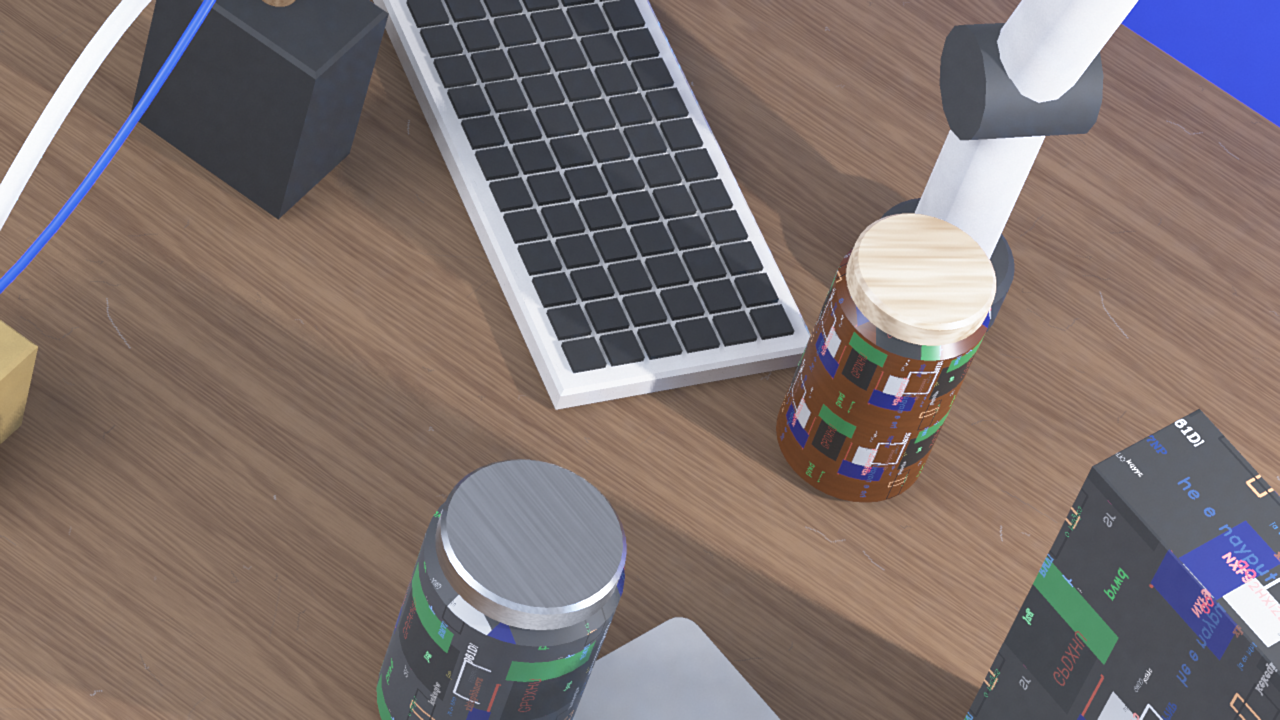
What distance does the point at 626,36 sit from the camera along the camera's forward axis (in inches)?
90.59

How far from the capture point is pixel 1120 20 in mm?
2072

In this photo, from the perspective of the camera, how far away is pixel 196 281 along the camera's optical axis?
217.2 cm

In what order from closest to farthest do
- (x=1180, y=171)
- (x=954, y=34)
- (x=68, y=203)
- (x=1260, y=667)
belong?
1. (x=1260, y=667)
2. (x=68, y=203)
3. (x=954, y=34)
4. (x=1180, y=171)

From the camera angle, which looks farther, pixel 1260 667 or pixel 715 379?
pixel 715 379

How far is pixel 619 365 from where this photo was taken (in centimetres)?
218.0

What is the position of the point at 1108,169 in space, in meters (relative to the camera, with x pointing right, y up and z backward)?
(0.228, 0.093, -2.343)

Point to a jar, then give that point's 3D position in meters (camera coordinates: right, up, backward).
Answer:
(886, 358), at (0.107, 0.001, -2.094)

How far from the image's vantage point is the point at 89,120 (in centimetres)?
221.5

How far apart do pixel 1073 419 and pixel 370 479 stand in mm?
341

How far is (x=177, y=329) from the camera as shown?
215.3 cm

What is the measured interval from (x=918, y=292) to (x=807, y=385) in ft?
0.273

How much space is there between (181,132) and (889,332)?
1.154 ft

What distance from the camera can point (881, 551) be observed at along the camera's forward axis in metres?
2.167

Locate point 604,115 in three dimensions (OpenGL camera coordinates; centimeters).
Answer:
(-1.7, 11.5, -226.7)

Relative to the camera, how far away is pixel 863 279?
2086 mm

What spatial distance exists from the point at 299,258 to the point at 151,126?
9.5cm

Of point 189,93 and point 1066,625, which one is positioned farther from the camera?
point 189,93
